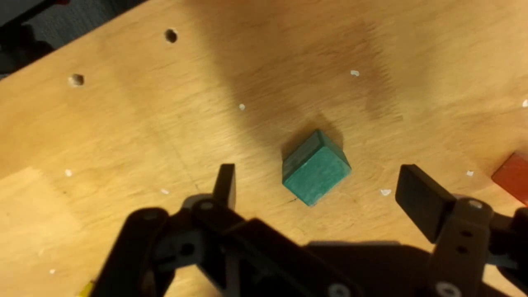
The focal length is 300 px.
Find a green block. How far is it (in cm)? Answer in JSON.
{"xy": [317, 173], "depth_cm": 20.4}
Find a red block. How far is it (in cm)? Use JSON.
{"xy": [513, 177], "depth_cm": 22.3}
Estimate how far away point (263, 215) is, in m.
0.261
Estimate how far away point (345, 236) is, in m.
0.263
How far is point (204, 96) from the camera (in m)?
0.227
